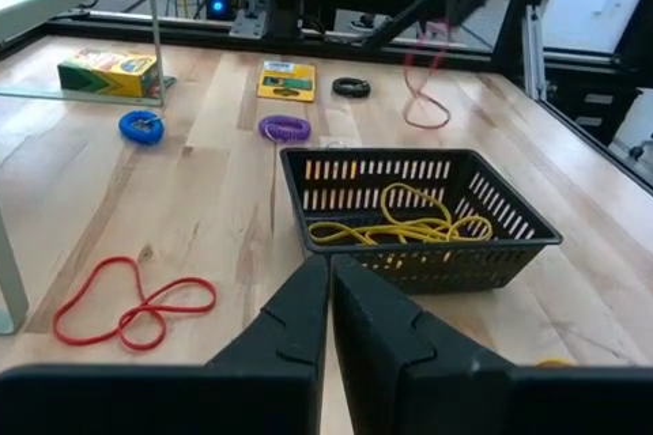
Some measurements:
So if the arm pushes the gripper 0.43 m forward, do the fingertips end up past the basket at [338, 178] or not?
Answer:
Yes
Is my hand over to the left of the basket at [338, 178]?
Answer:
Yes
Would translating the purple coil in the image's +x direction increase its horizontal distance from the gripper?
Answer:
No
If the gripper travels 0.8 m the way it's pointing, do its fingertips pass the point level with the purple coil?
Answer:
Yes
